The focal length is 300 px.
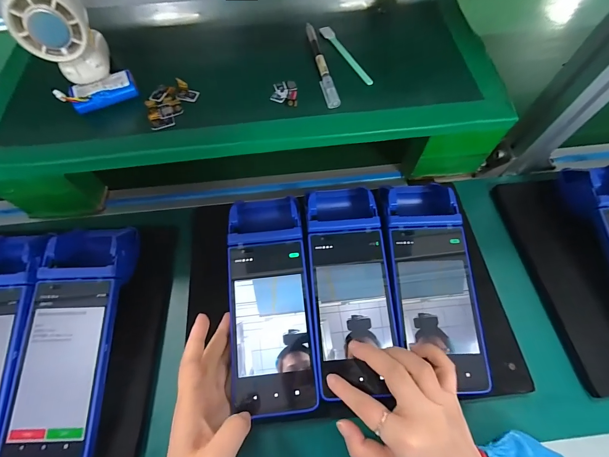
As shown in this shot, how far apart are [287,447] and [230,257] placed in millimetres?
189

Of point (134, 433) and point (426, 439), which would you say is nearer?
point (426, 439)

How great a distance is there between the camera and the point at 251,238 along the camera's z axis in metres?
0.319

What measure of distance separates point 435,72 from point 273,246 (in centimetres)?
30.2

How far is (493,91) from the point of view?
0.333 meters

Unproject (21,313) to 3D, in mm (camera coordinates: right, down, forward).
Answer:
(-277, 83, 293)

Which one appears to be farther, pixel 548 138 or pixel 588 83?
pixel 548 138

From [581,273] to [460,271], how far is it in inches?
5.98

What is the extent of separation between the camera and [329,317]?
29.9 cm

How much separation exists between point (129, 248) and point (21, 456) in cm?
19.9

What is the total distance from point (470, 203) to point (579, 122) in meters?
0.143

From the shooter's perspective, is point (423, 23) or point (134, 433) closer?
point (134, 433)

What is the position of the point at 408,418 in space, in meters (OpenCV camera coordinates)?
(0.080, 0.147, 0.230)

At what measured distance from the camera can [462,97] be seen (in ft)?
1.158

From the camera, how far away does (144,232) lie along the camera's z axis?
373 millimetres

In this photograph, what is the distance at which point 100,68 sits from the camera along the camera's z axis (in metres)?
0.308

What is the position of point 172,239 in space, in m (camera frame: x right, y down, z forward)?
(-0.169, 0.015, 0.382)

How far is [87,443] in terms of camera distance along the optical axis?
0.263 meters

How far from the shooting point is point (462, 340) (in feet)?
0.957

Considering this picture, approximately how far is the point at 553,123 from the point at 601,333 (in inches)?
9.01

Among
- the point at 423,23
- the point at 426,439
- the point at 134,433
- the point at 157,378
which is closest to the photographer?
the point at 426,439

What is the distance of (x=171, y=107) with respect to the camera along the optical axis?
0.332 metres

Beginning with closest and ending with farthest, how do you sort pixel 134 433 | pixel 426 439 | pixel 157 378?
pixel 426 439 < pixel 134 433 < pixel 157 378
